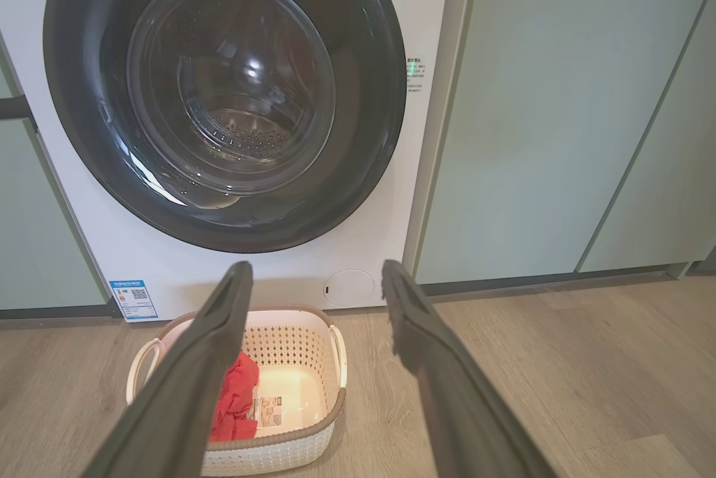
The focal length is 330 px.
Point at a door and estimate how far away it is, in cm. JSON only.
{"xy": [368, 168], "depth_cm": 51.1}
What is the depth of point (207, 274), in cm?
65.4
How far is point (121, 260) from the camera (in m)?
0.616
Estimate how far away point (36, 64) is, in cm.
42.8
